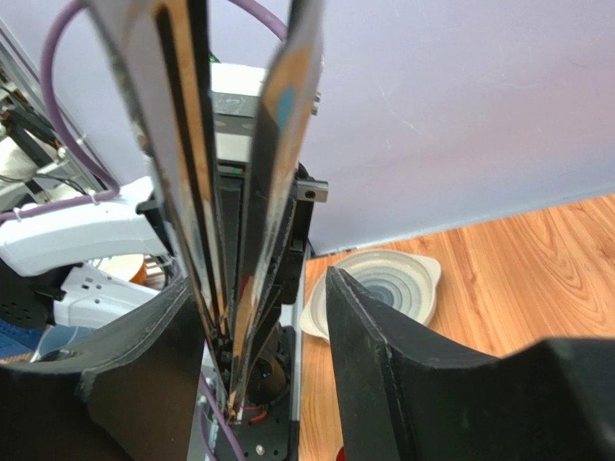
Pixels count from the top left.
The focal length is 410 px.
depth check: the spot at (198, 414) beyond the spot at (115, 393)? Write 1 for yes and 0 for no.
1
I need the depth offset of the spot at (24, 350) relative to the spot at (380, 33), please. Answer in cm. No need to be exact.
106 centimetres
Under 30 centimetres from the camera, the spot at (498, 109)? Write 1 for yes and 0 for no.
0
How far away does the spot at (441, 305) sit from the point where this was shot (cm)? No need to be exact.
60 centimetres
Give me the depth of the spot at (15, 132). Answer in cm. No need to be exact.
114 centimetres
